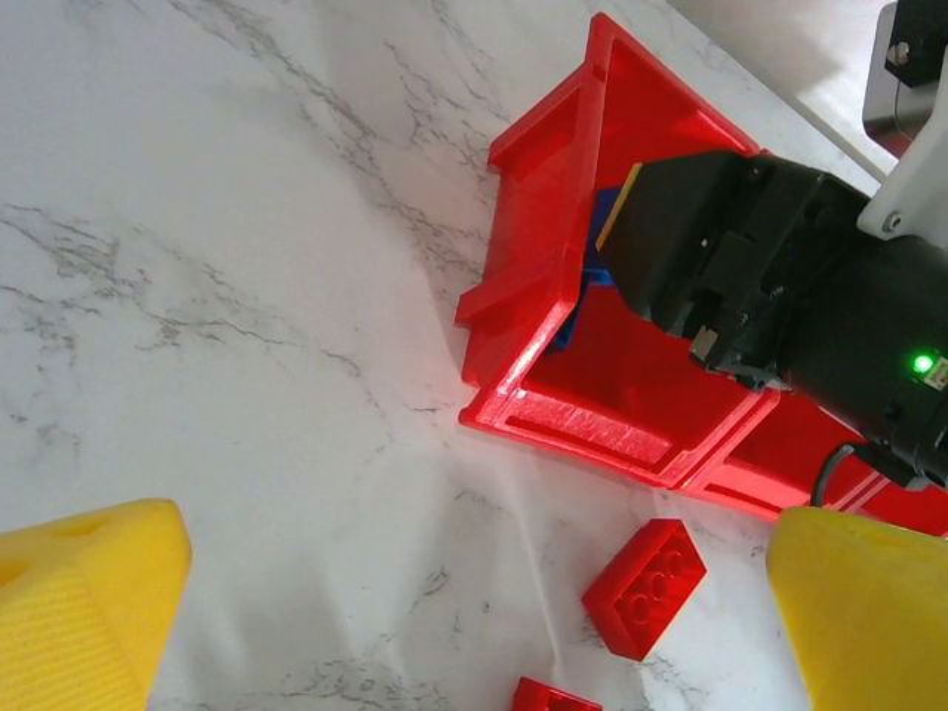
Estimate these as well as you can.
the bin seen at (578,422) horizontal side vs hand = right
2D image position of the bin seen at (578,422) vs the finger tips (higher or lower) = higher
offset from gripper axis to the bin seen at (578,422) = right by 4 cm / down by 7 cm
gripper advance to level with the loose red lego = 12 cm
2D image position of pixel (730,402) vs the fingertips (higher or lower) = higher
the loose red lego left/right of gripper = right
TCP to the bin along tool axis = 13 cm
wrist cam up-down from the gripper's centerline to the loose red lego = down by 16 cm
